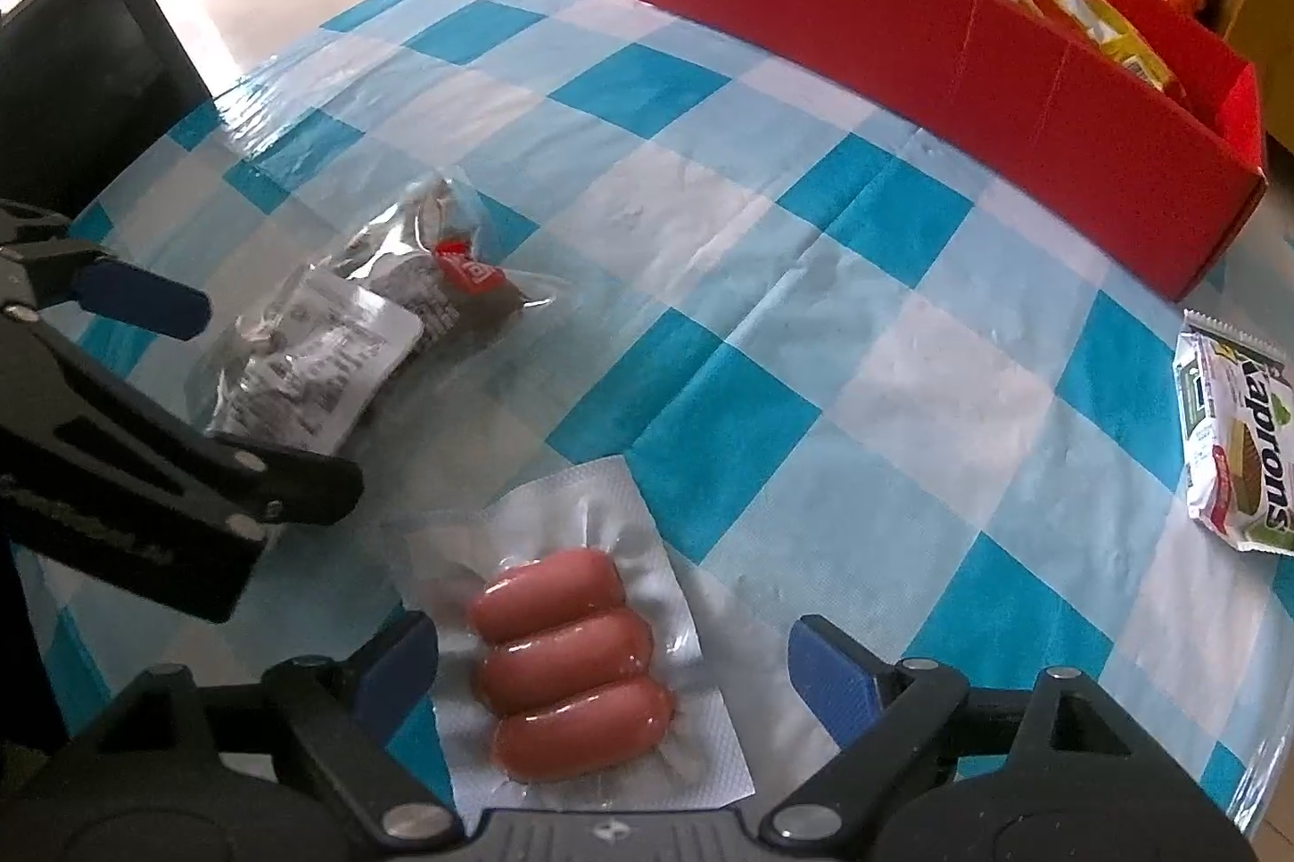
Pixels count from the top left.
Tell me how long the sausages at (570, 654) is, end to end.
The maximum extent of the sausages at (570, 654) is roughly 4.3 centimetres.
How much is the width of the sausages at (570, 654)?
The span of the sausages at (570, 654) from edge to edge is 1.6 centimetres.
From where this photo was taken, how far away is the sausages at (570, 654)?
The sausages at (570, 654) is at a depth of 15.0 centimetres.
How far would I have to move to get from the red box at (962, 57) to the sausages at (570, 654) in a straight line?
As the crow flies, the red box at (962, 57) to the sausages at (570, 654) is 23.6 centimetres.
